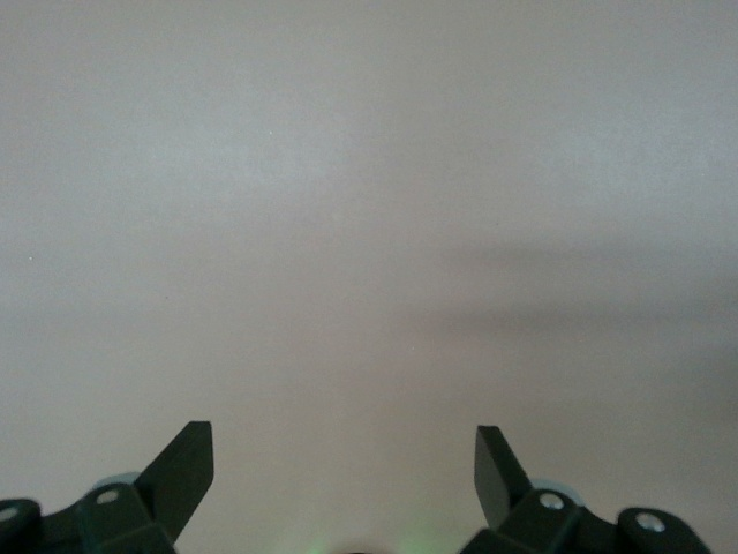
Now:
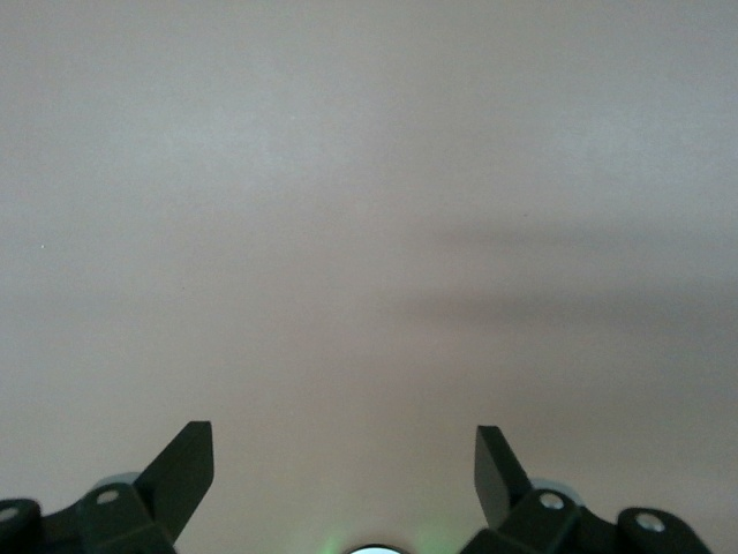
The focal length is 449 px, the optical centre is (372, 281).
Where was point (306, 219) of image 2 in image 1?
[285, 230]
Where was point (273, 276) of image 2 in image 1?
[254, 286]
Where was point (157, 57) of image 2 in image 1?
[140, 76]
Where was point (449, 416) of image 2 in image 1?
[430, 422]
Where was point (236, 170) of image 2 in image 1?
[217, 183]
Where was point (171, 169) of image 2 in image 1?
[154, 183]
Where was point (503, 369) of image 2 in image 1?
[482, 375]
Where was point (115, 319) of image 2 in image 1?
[101, 330]
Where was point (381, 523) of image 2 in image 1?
[365, 531]
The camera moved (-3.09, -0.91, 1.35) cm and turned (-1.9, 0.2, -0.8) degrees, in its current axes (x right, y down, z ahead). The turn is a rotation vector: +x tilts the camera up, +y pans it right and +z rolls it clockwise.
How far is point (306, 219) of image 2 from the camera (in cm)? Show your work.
Match in image 1: (285, 230)
Lens distortion: small
Corrected for the turn = (285, 230) rotated by (1.9, -0.2, 0.8) degrees = (284, 214)
Shift in x = 284 - 306 = -22 px
Pixels from centre = 284 - 372 = -88 px
Depth = (focal length * move right - pixels from centre * move ahead) / shift = (449 * (-3.09) - (-88) * 1.35) / (-22) = (-1387.41 - (-118.8)) / (-22) = -1268.61 / (-22) = 57.7 cm
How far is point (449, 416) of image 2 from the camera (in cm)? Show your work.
Match in image 1: (430, 422)
Lens distortion: small
Corrected for the turn = (430, 422) rotated by (1.9, -0.2, 0.8) degrees = (426, 407)
Shift in x = 426 - 449 = -23 px
Pixels from centre = 426 - 372 = 54 px
Depth = (focal length * move right - pixels from centre * move ahead) / shift = (449 * (-3.09) - 54 * 1.35) / (-23) = (-1387.41 - 72.9) / (-23) = -1460.31 / (-23) = 63.5 cm
